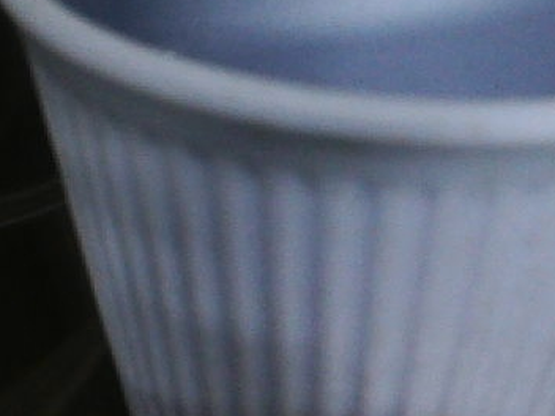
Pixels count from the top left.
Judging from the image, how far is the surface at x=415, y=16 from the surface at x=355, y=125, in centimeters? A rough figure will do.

~8 centimeters

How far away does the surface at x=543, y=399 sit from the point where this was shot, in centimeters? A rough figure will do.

~7 centimeters

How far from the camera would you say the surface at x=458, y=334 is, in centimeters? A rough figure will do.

~6 centimeters

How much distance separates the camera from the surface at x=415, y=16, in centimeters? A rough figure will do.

~12 centimeters

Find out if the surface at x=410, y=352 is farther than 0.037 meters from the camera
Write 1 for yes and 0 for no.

1

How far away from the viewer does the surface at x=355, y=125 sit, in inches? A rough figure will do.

~2 inches

